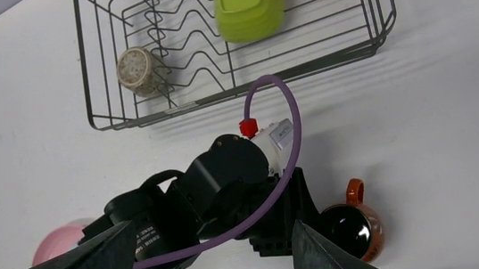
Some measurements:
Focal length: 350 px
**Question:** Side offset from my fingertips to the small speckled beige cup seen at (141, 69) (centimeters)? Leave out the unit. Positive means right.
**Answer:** -12.2

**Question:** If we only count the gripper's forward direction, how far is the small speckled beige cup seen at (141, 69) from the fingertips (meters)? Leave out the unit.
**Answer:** 0.390

